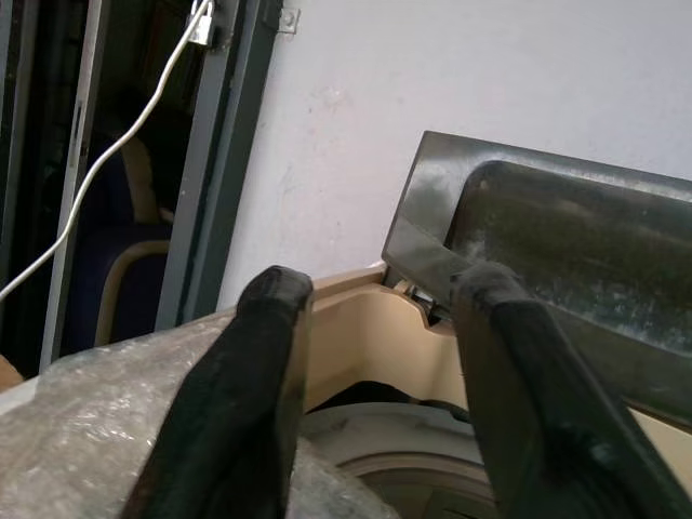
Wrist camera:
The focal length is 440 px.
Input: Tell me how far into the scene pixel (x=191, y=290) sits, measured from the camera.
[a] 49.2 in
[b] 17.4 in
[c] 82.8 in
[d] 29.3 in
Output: d
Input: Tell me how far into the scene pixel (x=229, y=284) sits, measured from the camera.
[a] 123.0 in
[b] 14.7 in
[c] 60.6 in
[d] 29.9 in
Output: d
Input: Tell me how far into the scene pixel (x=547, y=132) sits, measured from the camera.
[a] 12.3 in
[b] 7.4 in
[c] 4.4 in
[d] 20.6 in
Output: d
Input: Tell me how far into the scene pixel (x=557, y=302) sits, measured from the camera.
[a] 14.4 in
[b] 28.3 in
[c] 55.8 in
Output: a
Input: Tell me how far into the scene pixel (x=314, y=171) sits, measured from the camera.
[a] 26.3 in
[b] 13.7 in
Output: a
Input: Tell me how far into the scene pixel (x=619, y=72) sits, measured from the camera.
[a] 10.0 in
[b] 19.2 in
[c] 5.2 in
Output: b
